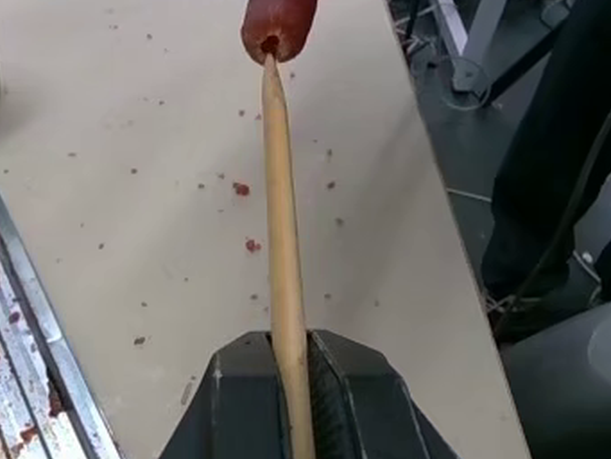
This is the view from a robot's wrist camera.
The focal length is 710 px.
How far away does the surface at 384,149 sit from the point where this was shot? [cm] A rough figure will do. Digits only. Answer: 37
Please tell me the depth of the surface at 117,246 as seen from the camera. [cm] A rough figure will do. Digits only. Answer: 30
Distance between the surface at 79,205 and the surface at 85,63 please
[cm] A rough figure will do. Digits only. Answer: 12
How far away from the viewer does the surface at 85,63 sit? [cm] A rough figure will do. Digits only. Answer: 40
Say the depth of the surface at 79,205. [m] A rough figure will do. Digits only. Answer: 0.32
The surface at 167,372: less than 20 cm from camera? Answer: No
